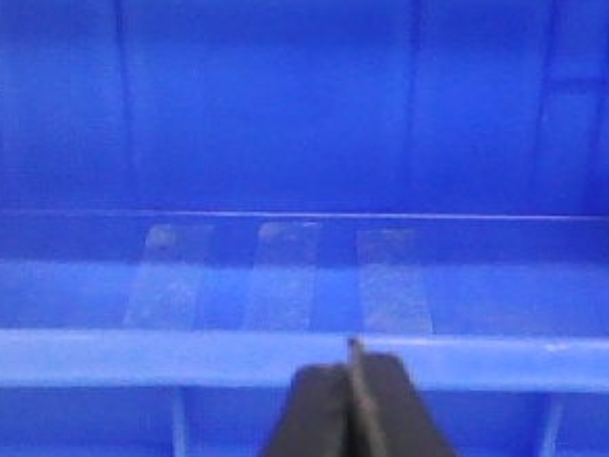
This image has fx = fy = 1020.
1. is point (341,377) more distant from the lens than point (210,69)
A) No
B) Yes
A)
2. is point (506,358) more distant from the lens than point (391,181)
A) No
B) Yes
A)
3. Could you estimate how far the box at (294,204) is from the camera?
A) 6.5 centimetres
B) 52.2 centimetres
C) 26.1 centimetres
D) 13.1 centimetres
B)
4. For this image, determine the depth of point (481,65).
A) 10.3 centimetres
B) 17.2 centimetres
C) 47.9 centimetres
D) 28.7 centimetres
C)
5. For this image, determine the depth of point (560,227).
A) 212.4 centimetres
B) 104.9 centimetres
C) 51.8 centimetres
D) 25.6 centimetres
C)
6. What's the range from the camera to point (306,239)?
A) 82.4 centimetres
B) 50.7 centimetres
B)
